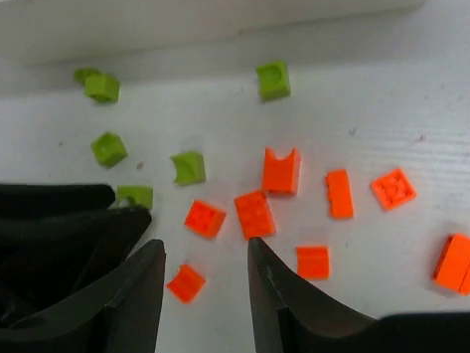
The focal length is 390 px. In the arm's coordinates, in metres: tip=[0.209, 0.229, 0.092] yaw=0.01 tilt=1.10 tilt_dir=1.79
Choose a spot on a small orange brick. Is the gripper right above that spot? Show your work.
Small orange brick: at (186, 283)
Where the gripper would land: (262, 252)
Gap right in the image ≈ -0.043 m
Gap up in the image ≈ -0.017 m
Image right, in the arm's axes = (cos(yaw), sin(yaw)) = (cos(0.01), sin(0.01)) = (1.000, 0.010)
Image up, in the arm's axes = (-sin(yaw), cos(yaw)) = (-0.010, 1.000)
Move = gap right × image right + gap up × image up = -0.043 × (1.000, 0.010) + (-0.017) × (-0.010, 1.000) = (-0.043, -0.017) m
Target = tip + move = (0.209, 0.229) + (-0.043, -0.017) = (0.166, 0.212) m
Length of the move = √((-0.043)² + (-0.017)²) = 0.046 m
Lined up (within 0.02 m)? 0.046 ≥ 0.02, so no
